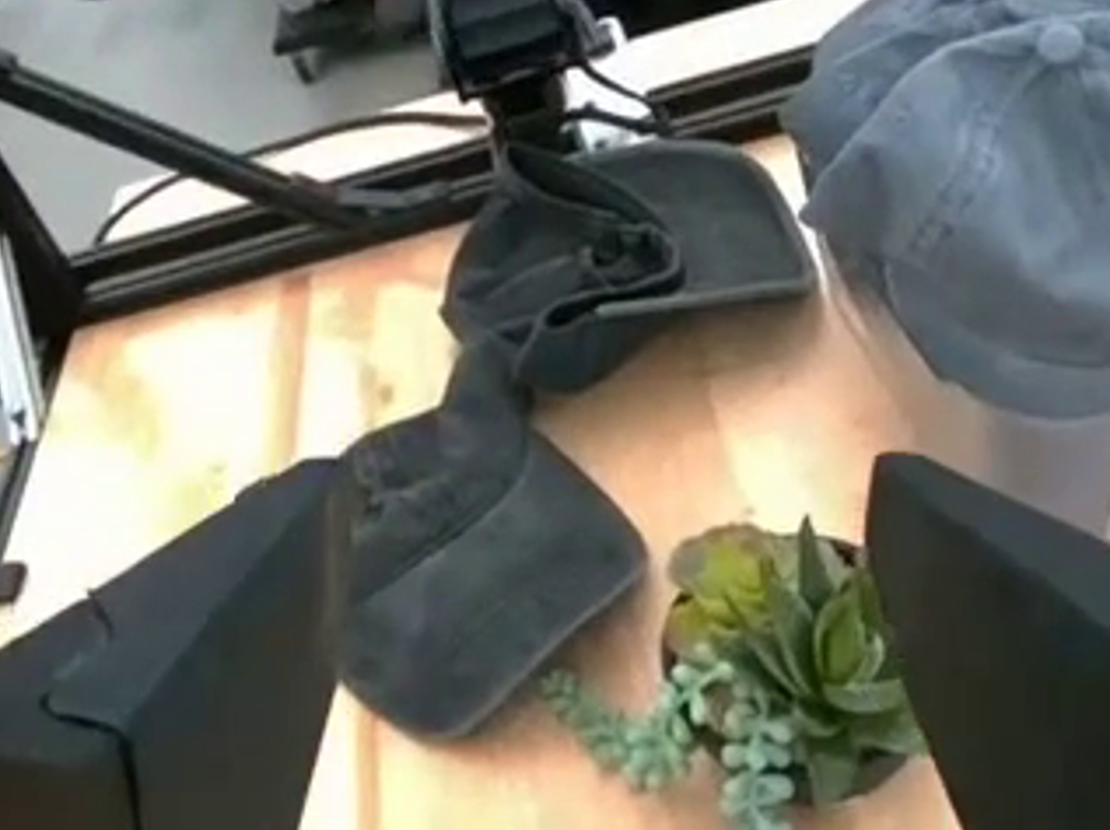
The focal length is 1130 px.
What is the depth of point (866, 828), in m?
0.421
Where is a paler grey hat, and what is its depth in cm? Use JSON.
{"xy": [1048, 131], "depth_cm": 44.5}
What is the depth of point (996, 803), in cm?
8.2
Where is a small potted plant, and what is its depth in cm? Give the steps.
Pixel: (768, 670)
Edge pixels: (672, 596), (849, 799)
Span in the image = sqrt((849 - 672)**2 + (799 - 596)**2) = 269 px
Real span ~ 9.5 cm
Distance from the camera = focal length * real span / span in the image = 1130 * 9.5 / 269 = 39.9 cm
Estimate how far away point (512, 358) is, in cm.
61.7
